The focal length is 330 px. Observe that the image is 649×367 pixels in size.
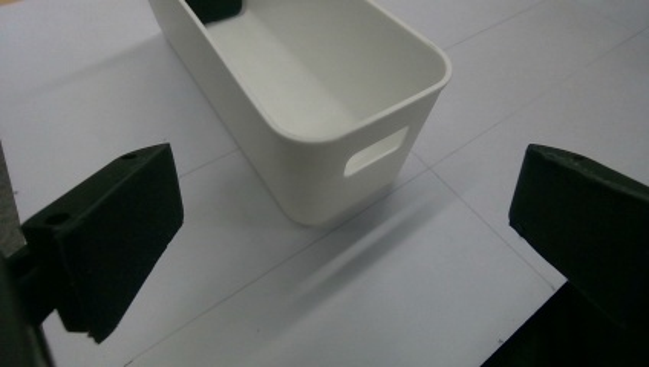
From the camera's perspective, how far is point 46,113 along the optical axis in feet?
0.851

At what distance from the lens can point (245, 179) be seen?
233 mm

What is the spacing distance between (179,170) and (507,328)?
0.231 meters

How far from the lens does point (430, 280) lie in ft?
0.654

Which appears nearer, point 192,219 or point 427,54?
point 427,54

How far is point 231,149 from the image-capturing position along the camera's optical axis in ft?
0.810

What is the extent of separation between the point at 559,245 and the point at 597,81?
318 millimetres

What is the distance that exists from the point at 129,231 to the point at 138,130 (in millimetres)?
217

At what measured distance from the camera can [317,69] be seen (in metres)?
0.279

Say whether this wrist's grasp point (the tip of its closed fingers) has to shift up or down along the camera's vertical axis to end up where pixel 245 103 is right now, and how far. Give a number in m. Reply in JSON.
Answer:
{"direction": "up", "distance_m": 0.033}

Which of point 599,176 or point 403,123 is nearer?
point 599,176

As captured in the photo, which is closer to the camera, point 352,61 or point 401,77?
point 401,77

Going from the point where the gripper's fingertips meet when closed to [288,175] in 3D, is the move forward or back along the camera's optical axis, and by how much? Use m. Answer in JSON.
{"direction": "forward", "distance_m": 0.054}

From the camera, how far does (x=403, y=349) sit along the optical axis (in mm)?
178

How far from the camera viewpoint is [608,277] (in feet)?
0.215

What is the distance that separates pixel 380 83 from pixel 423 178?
0.242 feet

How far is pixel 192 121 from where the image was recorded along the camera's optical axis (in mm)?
260

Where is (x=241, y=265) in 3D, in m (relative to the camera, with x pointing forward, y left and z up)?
(0.200, 0.050, -0.049)

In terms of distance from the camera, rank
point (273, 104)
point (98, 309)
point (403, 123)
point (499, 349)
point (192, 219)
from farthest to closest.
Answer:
point (273, 104), point (192, 219), point (499, 349), point (403, 123), point (98, 309)

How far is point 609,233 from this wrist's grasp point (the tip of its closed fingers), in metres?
0.069

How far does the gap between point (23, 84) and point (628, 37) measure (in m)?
0.571

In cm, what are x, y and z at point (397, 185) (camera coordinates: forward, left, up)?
(23.4, -5.1, -0.1)

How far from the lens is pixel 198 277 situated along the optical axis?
19.6 cm

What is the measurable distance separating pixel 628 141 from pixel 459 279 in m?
0.197

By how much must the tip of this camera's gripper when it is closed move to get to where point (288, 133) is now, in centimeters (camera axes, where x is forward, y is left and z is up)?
(2.4, 1.9, 1.5)

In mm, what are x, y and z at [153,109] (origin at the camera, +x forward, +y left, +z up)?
(266, 137, 60)

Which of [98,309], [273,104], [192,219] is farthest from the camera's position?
[273,104]
